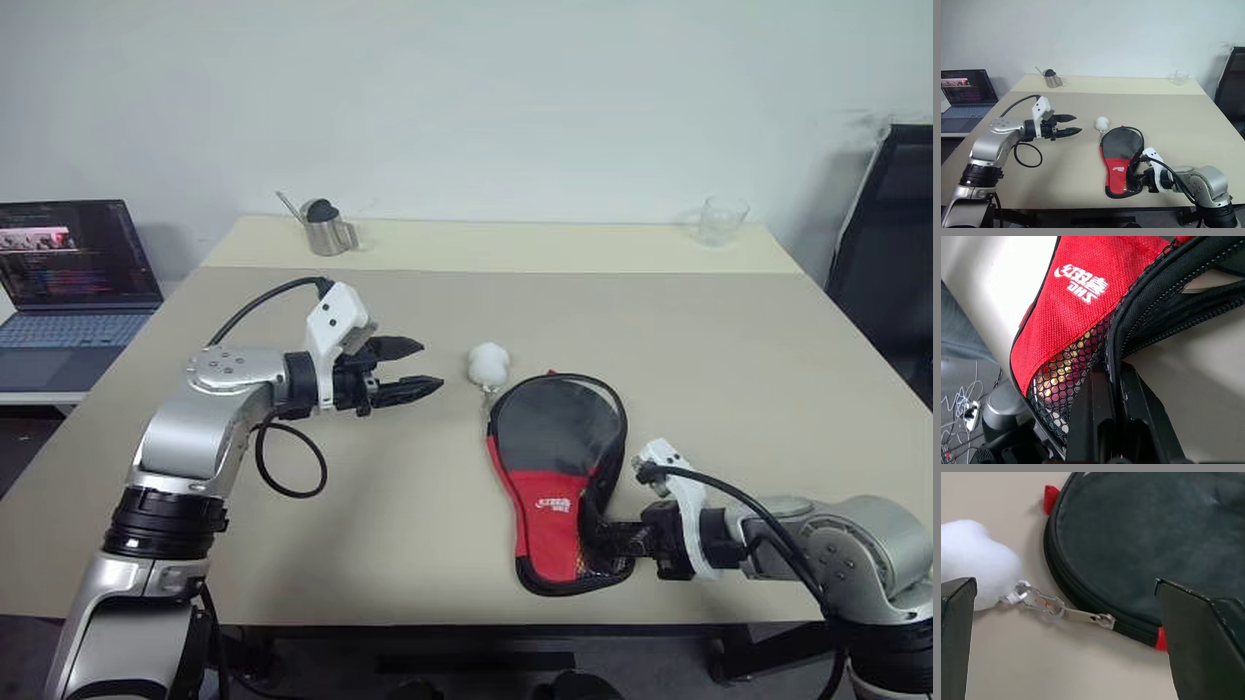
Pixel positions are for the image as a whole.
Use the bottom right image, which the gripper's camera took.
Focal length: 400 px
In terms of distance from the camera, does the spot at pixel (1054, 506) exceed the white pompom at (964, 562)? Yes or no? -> yes
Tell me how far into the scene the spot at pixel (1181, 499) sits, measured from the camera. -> approx. 0.260 meters
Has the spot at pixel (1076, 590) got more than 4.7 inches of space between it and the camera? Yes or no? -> yes
